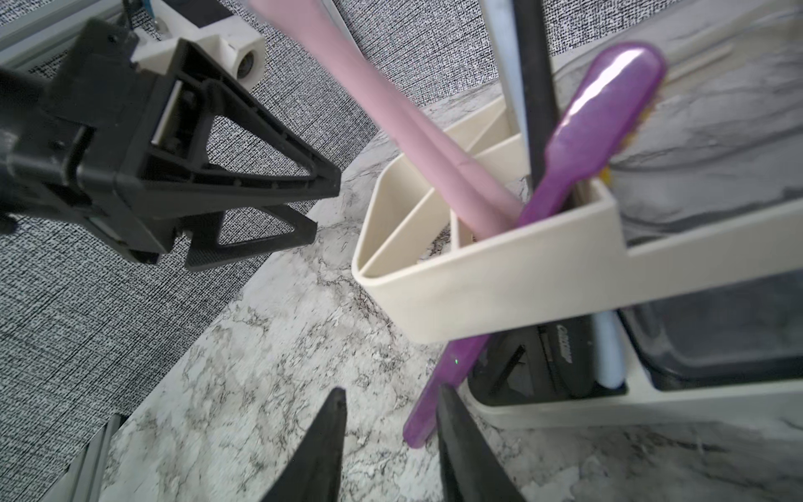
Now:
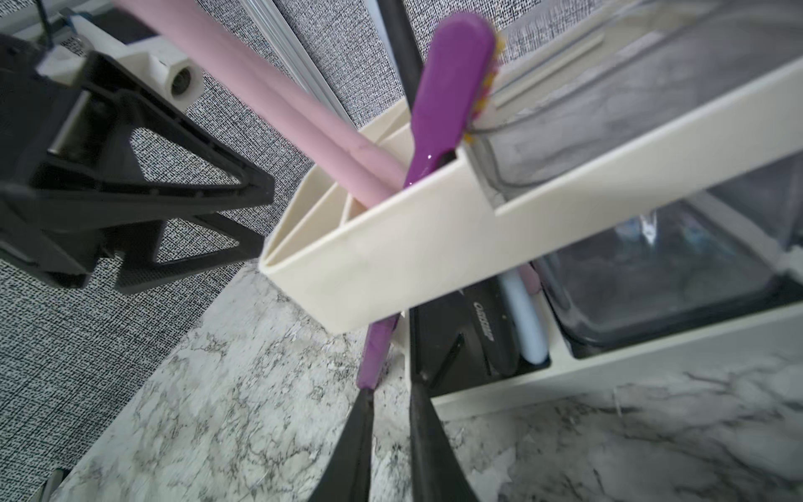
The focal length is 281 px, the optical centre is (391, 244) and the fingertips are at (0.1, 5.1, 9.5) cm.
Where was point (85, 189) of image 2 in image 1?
[181, 180]
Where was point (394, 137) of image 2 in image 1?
[495, 150]
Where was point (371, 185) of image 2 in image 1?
[475, 204]
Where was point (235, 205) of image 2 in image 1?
[305, 197]
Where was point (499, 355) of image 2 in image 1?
[574, 377]
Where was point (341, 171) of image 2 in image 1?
[449, 188]
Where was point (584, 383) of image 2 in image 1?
[663, 415]
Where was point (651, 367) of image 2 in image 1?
[746, 409]
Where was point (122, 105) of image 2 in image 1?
[207, 94]
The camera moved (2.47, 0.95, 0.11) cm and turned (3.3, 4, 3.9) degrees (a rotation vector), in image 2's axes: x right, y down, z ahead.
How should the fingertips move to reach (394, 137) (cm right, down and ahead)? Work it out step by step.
Same point in image 1: (495, 150)
Lens distortion: small
Corrected for the turn = (495, 150) rotated by (-3.3, -4, -3.9) degrees = (466, 164)
Disparity in x = 466 - 394 = 72 px
Pixels from centre = 466 - 391 = 75 px
Depth = (focal length * move right - pixels from centre * move ahead) / disparity = (281 * 2.47 - 75 * 0.11) / 72 = (694.07 - 8.25) / 72 = 685.82 / 72 = 9.5 cm
Right of the camera ~ 0.1 cm
Down from the camera ~ -3.4 cm
Offset = (right, down, depth) - fingertips = (0.1, -3.4, 9.5) - (0.1, 5.1, 9.5) = (0.0, -8.5, 0.0) cm
Between the fingers? no
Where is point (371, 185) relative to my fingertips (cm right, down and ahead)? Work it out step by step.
Same point in image 1: (475, 204)
Lens distortion: small
Corrected for the turn = (475, 204) rotated by (-3.3, -4, -3.9) degrees = (451, 216)
Disparity in x = 451 - 371 = 80 px
Pixels from centre = 451 - 391 = 60 px
Depth = (focal length * move right - pixels from centre * move ahead) / disparity = (281 * 2.47 - 60 * 0.11) / 80 = (694.07 - 6.6) / 80 = 687.47 / 80 = 8.6 cm
Right of the camera = (x - centre x) * depth / focal length = (371 - 391) * 8.6 / 281 = -0.6 cm
Down from the camera = (y - centre y) * depth / focal length = (185 - 244) * 8.6 / 281 = -1.8 cm
Offset = (right, down, depth) - fingertips = (-0.6, -1.8, 8.6) - (0.1, 5.1, 9.5) = (-0.7, -6.9, -0.9) cm
Between the fingers? no
